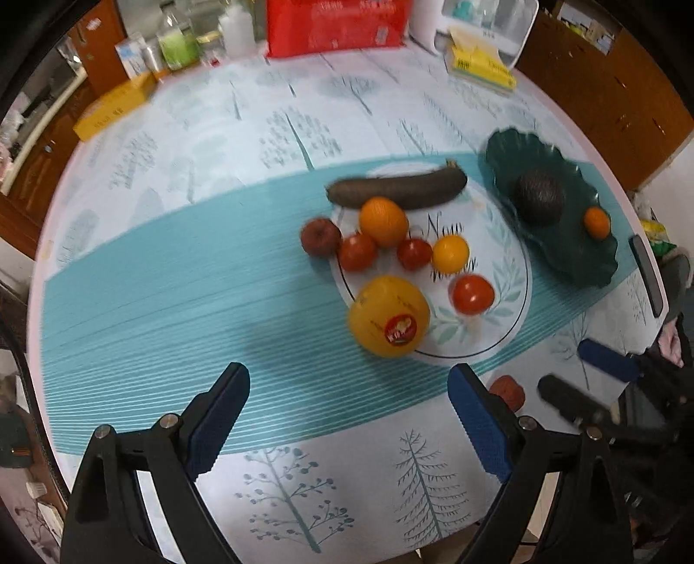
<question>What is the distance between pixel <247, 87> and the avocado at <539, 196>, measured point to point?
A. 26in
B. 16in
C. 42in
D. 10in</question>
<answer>B</answer>
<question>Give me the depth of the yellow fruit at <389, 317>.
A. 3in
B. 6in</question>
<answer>B</answer>
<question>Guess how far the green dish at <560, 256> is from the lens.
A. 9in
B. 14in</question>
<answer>A</answer>
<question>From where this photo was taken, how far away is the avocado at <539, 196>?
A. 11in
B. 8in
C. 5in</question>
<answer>B</answer>
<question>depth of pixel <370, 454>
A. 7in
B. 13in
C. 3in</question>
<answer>A</answer>
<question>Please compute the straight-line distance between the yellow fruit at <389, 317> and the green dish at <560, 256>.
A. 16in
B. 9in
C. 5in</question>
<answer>B</answer>
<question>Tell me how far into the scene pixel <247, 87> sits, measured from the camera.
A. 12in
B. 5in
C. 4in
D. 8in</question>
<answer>A</answer>
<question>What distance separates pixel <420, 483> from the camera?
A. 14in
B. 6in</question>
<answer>B</answer>
